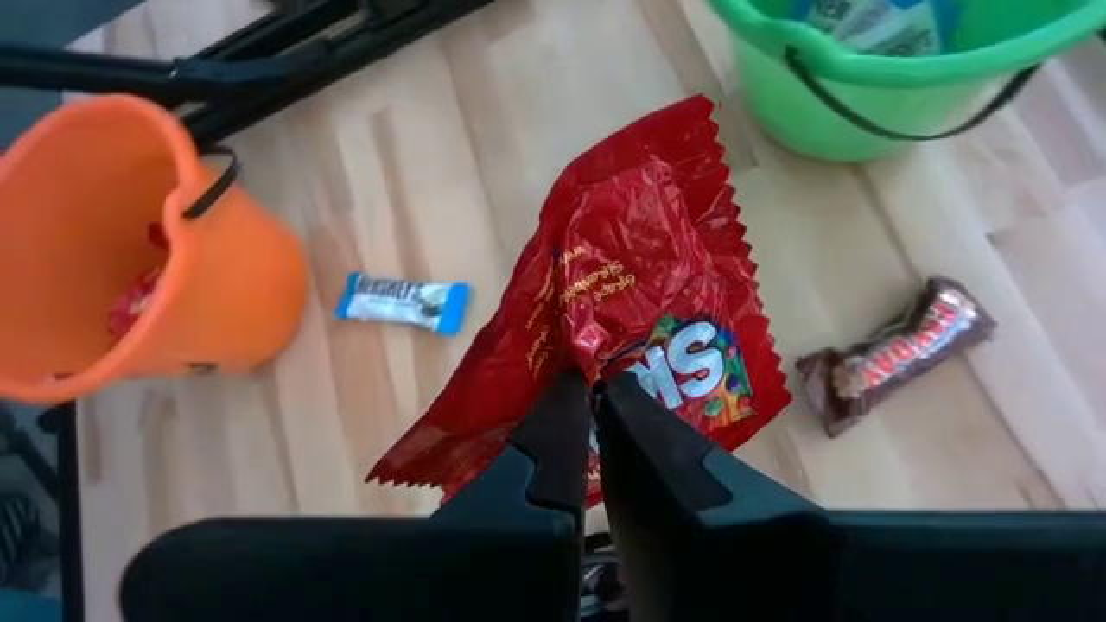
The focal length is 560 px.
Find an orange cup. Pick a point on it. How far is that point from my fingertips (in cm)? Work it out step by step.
Where the fingertips would meet: pixel (605, 403), depth ≈ 10.9 cm
Orange cup: pixel (106, 175), depth ≈ 34.9 cm
Forward = object depth − fingertip depth = 34.9 − 10.9 = 24.0 cm
Right of the fingertips ≈ -28.9 cm
Down from the fingertips ≈ -10.1 cm
Distance = √(forward² + right² + down²) = √(24.0² + (-28.9)² + (-10.1)²) = 38.9 cm
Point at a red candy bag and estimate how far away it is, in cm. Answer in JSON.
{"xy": [631, 299], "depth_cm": 10.3}
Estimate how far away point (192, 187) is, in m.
0.274
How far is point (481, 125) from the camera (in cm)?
39.5
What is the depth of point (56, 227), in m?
0.344
